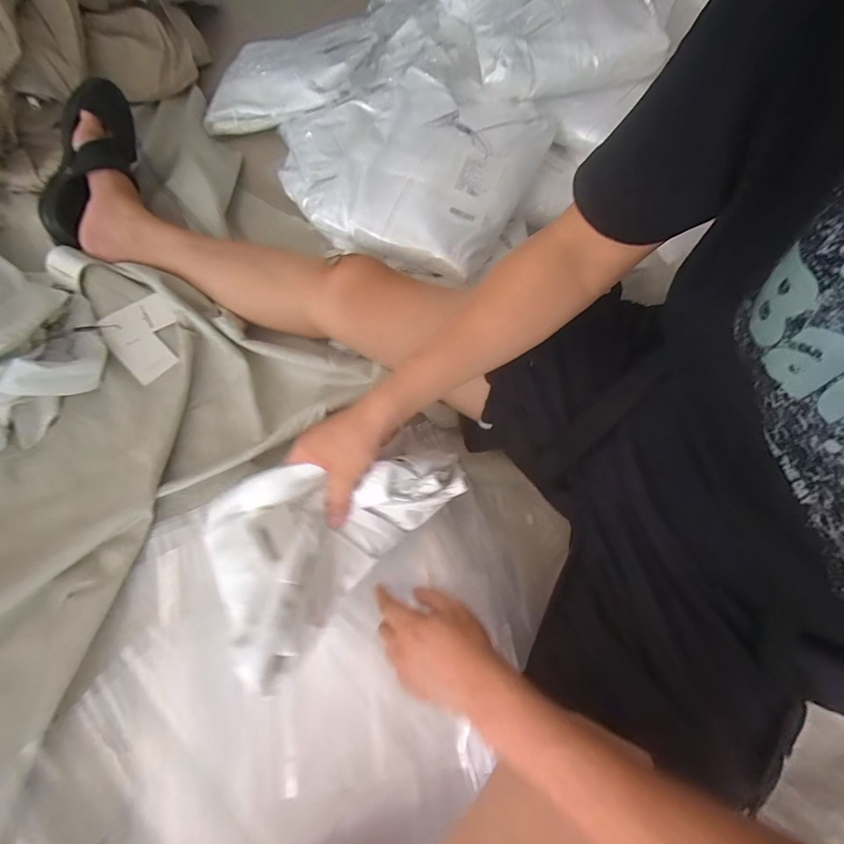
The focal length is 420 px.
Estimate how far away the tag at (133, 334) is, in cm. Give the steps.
Endpoints: (126, 306), (162, 375)
Real span ~ 12.5 cm
Span in pixels = sqrt((162 - 126)**2 + (375 - 306)**2) = 78 px
Depth = focal length * real span / span in pixels = 420 * 12.5 / 78 = 67.3 cm
